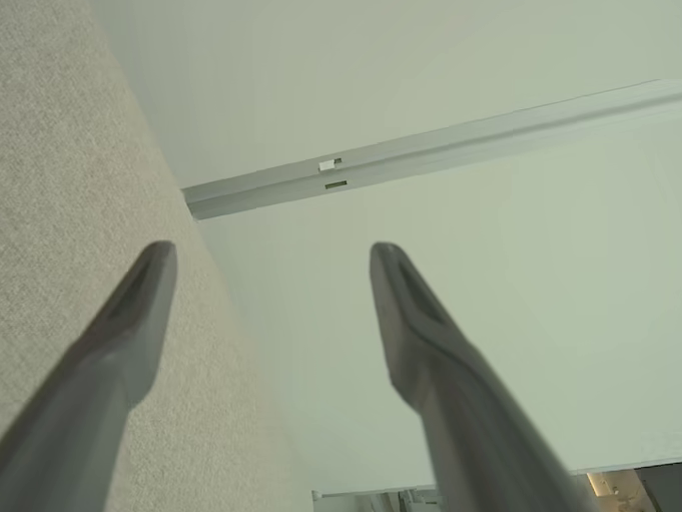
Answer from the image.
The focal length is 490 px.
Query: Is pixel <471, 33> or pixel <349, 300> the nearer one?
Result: Pixel <471, 33>
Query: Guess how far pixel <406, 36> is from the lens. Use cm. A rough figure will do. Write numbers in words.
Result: Sixty-four centimetres
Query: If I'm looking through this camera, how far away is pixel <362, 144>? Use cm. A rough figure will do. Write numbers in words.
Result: Seventy-three centimetres
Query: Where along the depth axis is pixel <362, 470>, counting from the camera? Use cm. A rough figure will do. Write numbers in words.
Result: One hundred twenty-eight centimetres
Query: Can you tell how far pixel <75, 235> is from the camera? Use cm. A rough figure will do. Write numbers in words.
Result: Twenty-three centimetres
